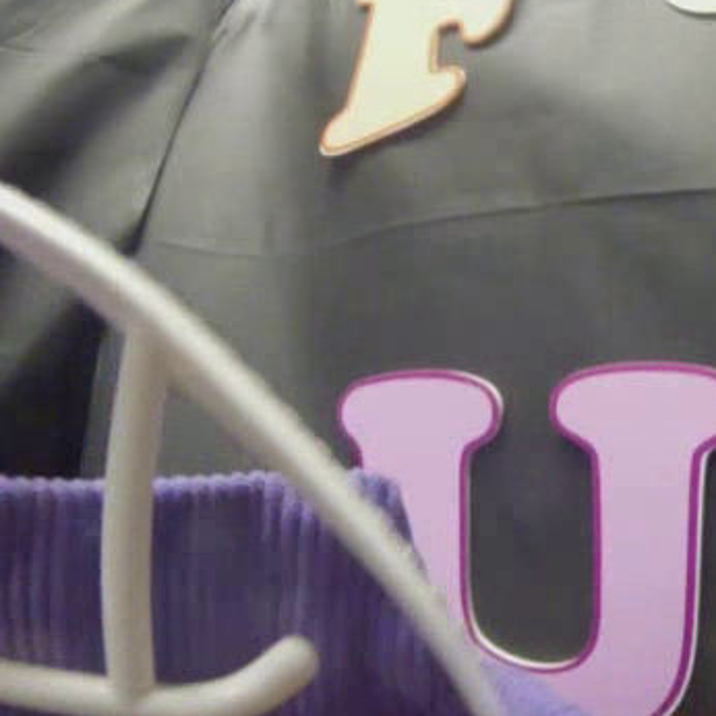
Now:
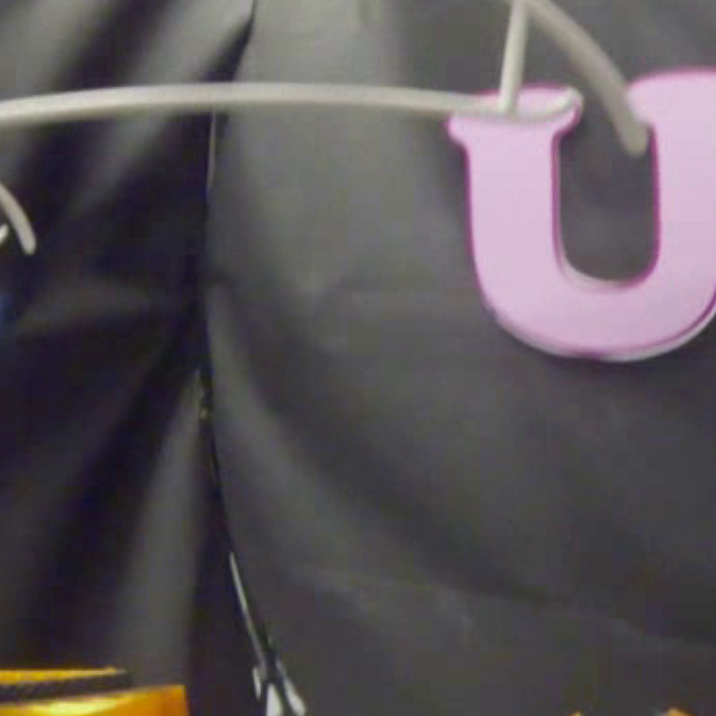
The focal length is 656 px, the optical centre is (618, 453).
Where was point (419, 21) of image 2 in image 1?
[325, 251]
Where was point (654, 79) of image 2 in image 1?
[600, 377]
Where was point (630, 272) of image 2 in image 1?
[559, 651]
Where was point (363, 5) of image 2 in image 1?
[269, 218]
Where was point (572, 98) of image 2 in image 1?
[489, 395]
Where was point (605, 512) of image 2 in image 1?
out of view
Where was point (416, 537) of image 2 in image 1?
out of view
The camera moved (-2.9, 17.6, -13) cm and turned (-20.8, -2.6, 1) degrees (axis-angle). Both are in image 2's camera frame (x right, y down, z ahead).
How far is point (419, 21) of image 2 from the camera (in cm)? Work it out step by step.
Same point in image 1: (325, 251)
Lens distortion: too large to triangulate
Depth ≈ 56.1 cm
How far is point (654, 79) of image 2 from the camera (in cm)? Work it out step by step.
Same point in image 1: (600, 377)
Lens distortion: too large to triangulate
Depth ≈ 50.5 cm
